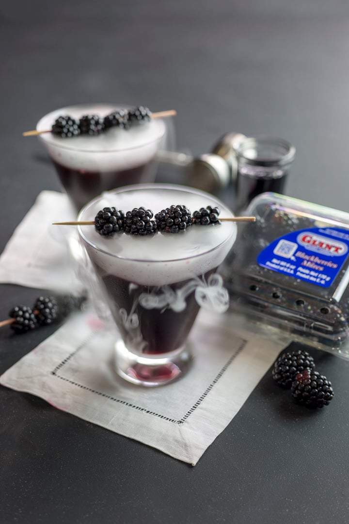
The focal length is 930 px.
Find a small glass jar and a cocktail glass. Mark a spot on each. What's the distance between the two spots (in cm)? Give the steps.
Small glass jar: pixel (261, 168), depth: about 69.7 cm
Cocktail glass: pixel (158, 279), depth: about 53.2 cm
Difference in the image plane: about 11.0 cm
Depth difference = 69.7 - 53.2 = 16.5 cm
Total distance = sqrt(difference in the image plane^2 + depth difference^2) = sqrt(11.0^2 + 16.5^2) = 19.8 cm
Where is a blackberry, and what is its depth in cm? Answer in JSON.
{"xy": [311, 389], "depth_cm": 54.5}
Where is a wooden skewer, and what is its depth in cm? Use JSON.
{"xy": [222, 219], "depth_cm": 55.2}
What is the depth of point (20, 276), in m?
0.672
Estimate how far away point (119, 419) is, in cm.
54.5
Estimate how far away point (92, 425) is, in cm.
54.3
